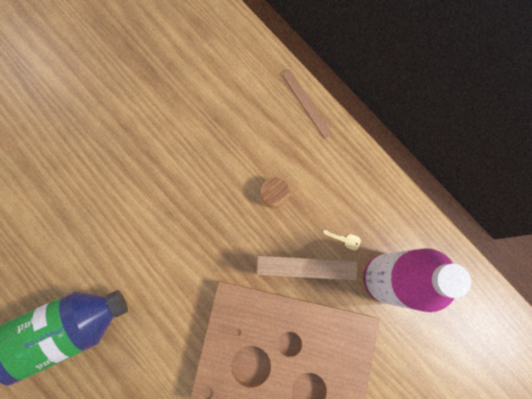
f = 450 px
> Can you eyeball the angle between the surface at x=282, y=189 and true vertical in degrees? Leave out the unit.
90
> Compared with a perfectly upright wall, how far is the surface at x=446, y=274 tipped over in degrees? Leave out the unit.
90
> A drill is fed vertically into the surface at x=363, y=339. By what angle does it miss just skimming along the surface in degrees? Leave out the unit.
90
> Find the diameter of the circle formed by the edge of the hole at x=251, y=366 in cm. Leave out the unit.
4.9
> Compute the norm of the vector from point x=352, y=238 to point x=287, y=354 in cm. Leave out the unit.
17.1
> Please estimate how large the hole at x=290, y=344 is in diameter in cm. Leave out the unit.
3.0
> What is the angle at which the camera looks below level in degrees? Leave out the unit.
80
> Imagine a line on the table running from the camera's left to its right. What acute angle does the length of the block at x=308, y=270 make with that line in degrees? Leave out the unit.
3
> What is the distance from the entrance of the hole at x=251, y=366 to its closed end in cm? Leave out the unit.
2.1
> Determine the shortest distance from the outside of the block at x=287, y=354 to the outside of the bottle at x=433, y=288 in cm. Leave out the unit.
2.0
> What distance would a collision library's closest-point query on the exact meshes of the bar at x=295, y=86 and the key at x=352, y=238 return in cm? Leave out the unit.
12.7
